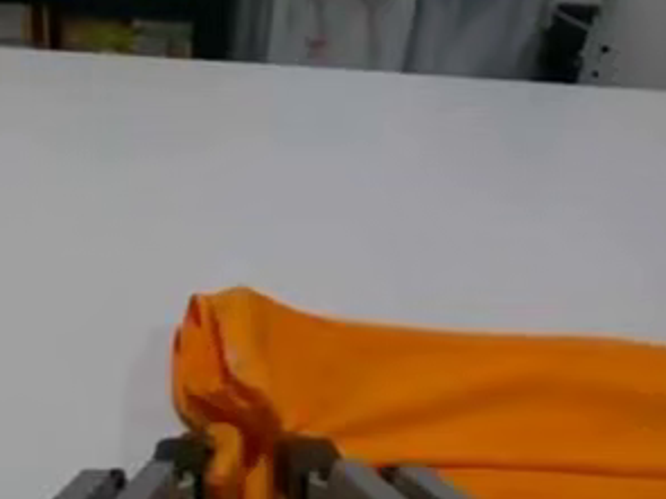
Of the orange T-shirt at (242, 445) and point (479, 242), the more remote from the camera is point (479, 242).
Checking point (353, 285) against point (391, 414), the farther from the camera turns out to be point (353, 285).
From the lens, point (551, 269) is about 37.3 cm away.
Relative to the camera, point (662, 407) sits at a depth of 27.2 cm.
